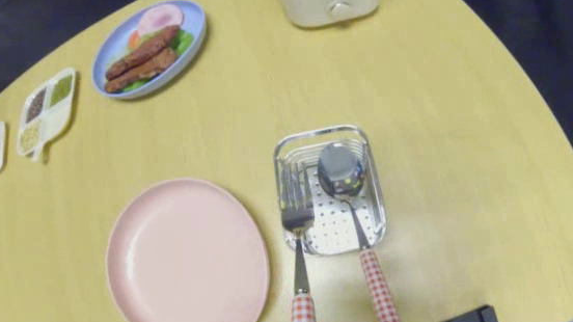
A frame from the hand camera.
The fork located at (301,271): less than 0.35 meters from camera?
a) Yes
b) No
a
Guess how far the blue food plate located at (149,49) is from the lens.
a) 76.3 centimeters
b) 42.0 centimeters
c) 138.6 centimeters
b
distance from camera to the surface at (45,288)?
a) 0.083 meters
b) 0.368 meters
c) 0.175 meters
b
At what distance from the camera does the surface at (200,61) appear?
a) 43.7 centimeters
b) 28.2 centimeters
a
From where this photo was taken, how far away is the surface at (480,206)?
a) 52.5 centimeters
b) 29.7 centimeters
b
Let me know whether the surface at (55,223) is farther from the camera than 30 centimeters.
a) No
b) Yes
b
